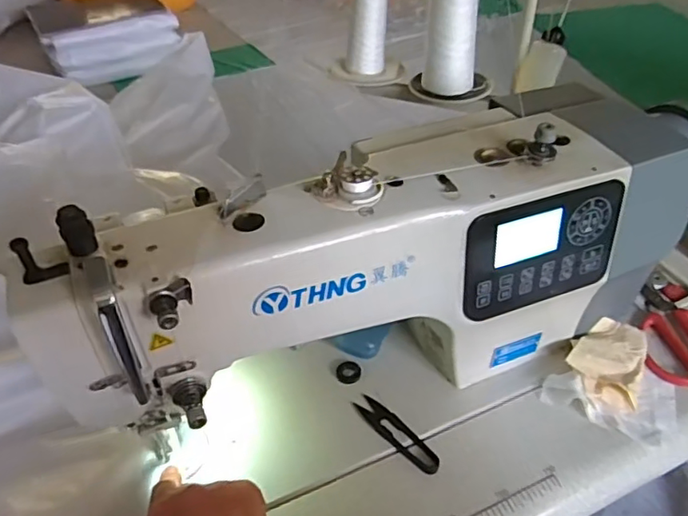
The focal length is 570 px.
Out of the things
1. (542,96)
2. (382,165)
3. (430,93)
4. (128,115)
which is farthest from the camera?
(128,115)

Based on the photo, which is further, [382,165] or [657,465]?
[657,465]

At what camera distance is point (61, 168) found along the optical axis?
1219mm

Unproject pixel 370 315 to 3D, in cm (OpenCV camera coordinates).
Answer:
(2.1, 4.5, 44.4)

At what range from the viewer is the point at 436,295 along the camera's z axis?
0.454 metres

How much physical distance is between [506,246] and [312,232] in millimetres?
157

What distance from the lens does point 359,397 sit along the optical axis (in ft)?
1.838

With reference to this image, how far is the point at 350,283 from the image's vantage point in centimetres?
41.6

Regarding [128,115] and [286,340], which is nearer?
[286,340]

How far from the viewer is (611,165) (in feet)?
1.494

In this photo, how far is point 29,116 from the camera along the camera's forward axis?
55.39 inches

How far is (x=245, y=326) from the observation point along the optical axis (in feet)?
1.338

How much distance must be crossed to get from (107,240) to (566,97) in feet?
1.493

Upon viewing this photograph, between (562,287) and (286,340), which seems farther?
(562,287)

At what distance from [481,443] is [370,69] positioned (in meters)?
0.604

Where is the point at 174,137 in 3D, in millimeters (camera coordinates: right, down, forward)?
(-506, -361, 1744)

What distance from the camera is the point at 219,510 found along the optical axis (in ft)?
1.360

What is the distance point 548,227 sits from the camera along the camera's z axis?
45.4 cm

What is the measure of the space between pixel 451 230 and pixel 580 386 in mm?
240

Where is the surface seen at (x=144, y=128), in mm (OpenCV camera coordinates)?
(-588, -384, 1722)

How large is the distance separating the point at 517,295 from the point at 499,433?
5.48 inches

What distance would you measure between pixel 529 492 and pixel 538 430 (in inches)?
2.44

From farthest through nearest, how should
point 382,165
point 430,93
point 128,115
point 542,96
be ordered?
1. point 128,115
2. point 430,93
3. point 542,96
4. point 382,165
